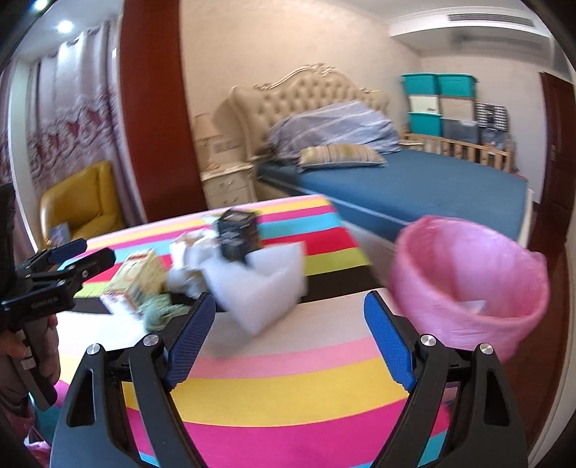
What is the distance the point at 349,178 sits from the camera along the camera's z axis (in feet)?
3.637

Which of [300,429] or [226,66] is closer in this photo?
[300,429]

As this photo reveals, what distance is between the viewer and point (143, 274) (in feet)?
0.773

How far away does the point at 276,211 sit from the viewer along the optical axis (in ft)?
1.542

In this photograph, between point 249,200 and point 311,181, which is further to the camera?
point 249,200

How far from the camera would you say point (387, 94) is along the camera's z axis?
2.492 metres

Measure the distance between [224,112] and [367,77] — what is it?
6.524 feet

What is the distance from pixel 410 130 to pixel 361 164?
246.1 cm

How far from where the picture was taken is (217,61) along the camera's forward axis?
150.2 centimetres

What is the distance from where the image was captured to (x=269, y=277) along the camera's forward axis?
202 mm

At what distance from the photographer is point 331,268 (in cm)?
28.2

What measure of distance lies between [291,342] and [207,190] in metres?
1.634

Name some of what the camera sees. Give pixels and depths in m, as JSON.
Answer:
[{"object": "white foam sheet", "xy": [259, 288], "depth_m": 0.190}, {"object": "striped tablecloth", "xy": [288, 388], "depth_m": 0.149}]

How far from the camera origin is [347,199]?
3.355 feet

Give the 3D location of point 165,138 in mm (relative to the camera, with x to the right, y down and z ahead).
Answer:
(-469, -382, 687)

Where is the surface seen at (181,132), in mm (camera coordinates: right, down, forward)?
(-412, -405, 709)

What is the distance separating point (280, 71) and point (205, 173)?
1.332 m

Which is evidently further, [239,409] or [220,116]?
[220,116]
